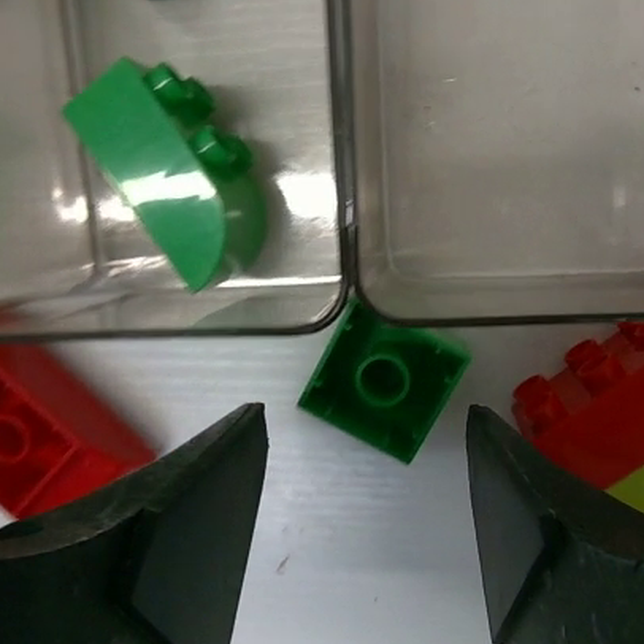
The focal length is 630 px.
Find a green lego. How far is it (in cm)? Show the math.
Location: (383, 383)
Edges: (326, 348), (441, 409)
Apparent span = √((441 - 326)² + (409 - 348)²) = 130 px
Physical span ≈ 3.1 cm
Depth = focal length × physical span / apparent span = 630 × 3.1 / 130 = 15.0 cm
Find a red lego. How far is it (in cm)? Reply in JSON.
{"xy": [2, 410], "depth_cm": 16.2}
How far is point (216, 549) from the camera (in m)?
0.110
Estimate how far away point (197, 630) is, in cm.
9.9
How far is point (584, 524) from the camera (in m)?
0.079
